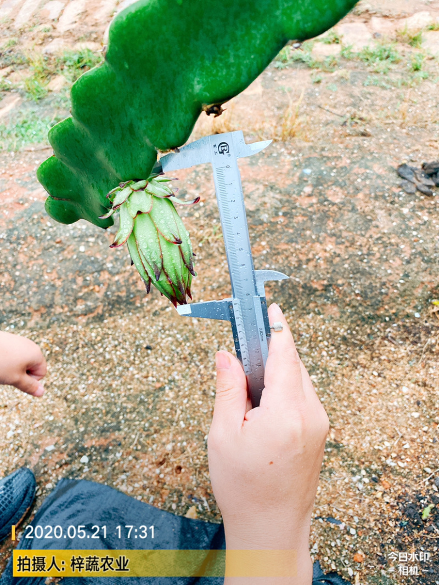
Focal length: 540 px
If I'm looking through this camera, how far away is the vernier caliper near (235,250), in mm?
I'd say 315 mm.
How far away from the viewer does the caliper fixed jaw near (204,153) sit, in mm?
300 mm from the camera.
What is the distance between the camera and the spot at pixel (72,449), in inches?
Close to 17.9 in.
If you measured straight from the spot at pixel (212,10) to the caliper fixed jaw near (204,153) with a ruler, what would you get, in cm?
Roughly 7.7 cm in a straight line.
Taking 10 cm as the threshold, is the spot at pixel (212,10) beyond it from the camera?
Yes.
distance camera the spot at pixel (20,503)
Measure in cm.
Roughly 41.8 cm from the viewpoint.
